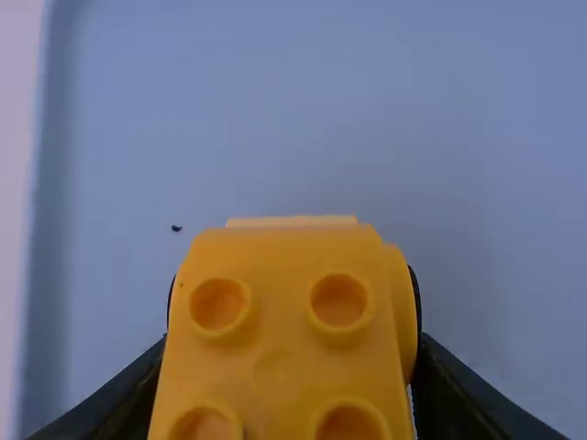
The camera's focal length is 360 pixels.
What's the range from the camera to the yellow studded brick at 280,367?
Approx. 2.5 in.
